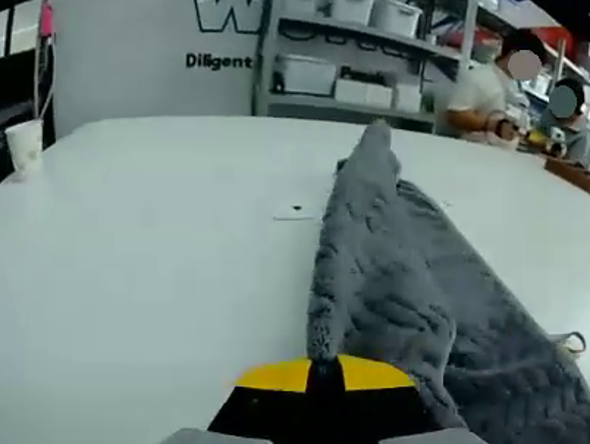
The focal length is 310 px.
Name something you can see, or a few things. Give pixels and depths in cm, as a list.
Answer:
- towel (432, 294): 21.0 cm
- white table (109, 265): 22.8 cm

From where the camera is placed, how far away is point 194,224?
11.90 inches

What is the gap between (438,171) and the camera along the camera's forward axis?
1.885ft

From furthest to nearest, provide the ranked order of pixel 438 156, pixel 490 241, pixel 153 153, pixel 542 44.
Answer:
pixel 542 44 → pixel 438 156 → pixel 153 153 → pixel 490 241

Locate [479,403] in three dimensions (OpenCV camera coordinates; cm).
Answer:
(10.4, 10.6, 13.4)

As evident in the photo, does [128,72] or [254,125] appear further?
[128,72]

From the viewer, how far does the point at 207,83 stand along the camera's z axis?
2.239 meters

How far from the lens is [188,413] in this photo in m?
0.132

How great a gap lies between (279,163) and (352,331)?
0.363 metres

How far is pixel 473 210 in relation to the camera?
412 mm

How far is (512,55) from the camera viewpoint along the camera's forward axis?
103.5 centimetres

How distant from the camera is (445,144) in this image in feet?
2.875

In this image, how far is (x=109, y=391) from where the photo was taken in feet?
0.432

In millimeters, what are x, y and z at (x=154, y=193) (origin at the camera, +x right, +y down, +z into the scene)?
(-174, -35, 358)

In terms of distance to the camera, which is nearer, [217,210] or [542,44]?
[217,210]

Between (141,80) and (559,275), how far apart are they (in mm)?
2636

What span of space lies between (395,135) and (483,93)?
2.351ft

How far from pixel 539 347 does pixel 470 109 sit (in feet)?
4.472
